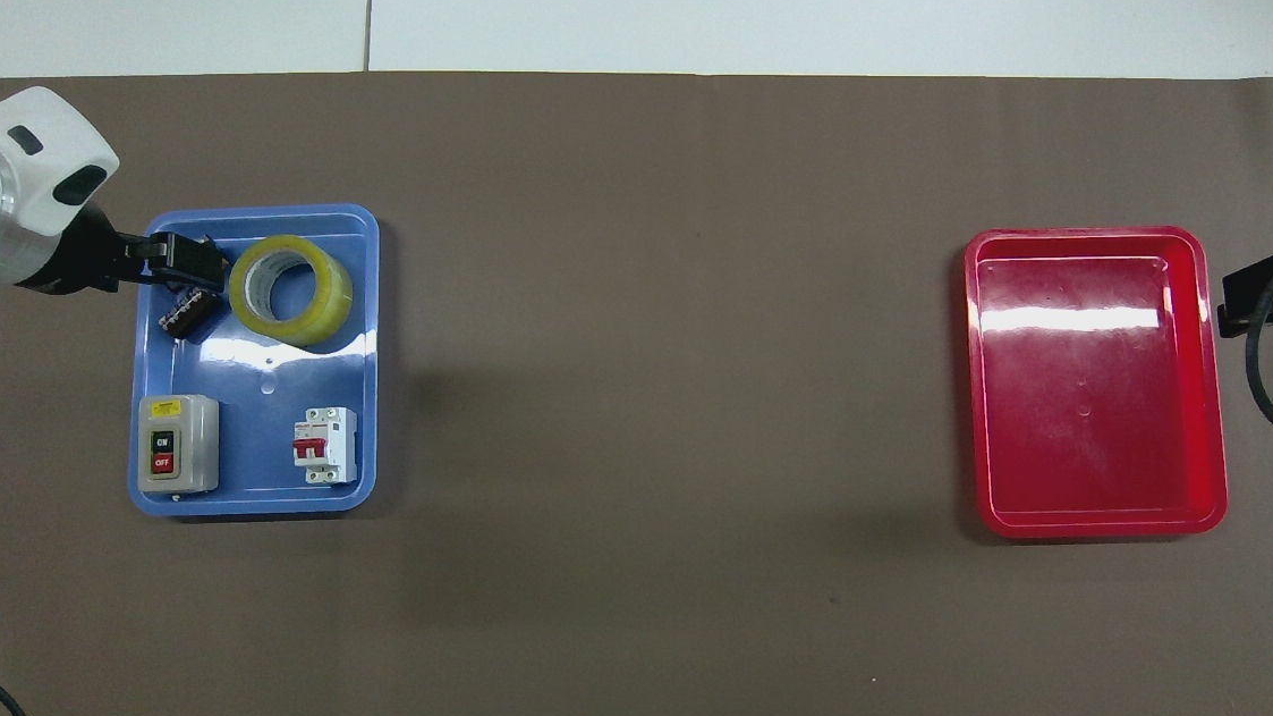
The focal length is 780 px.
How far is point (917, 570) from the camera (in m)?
0.84
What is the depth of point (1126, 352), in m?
0.85
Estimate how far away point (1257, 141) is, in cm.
88.4
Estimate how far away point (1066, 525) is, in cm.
82.0
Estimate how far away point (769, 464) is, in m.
0.85
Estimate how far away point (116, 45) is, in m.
0.92
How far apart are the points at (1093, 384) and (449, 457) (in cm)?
71.0
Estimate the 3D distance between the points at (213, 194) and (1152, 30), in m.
1.11
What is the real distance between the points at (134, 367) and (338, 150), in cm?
32.5
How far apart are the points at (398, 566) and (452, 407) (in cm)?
18.0
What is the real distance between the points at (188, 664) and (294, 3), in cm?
75.4
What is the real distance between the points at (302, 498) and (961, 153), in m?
0.82
